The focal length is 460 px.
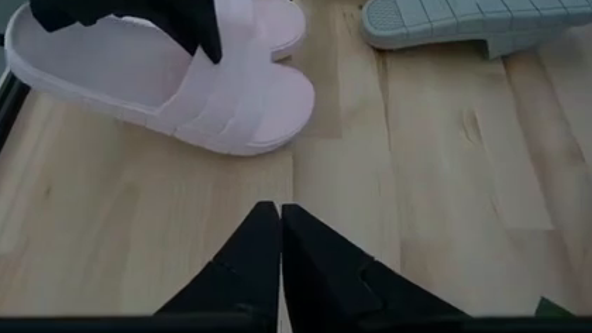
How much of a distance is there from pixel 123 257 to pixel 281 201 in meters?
0.131

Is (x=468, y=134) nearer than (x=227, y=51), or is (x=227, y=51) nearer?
(x=227, y=51)

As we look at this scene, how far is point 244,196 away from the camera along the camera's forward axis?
374 mm

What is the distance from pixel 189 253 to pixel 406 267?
0.593 ft

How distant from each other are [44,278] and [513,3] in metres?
0.523

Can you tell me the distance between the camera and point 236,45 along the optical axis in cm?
36.5

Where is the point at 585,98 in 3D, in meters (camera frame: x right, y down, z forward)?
(0.305, -0.073, 0.521)

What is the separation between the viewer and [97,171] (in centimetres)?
38.2

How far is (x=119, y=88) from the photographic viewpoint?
350mm

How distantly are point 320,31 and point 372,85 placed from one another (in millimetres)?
101

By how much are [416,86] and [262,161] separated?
8.47 inches

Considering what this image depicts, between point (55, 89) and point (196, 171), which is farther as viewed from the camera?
point (196, 171)

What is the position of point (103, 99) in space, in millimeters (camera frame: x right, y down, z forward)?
(-141, -49, 319)

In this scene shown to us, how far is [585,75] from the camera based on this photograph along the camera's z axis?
1.774ft

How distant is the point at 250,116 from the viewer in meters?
0.368

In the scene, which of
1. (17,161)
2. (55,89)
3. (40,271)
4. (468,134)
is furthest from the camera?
(468,134)

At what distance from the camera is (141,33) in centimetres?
36.3

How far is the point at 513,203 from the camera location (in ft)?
1.442

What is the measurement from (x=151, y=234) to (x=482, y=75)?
1.304 feet

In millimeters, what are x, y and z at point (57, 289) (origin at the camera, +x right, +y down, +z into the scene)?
(-182, 94, 330)

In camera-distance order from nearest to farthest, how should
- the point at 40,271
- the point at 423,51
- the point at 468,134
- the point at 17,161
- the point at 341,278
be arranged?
the point at 341,278 → the point at 40,271 → the point at 17,161 → the point at 468,134 → the point at 423,51

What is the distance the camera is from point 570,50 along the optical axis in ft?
1.849

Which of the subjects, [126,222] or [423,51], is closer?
[126,222]
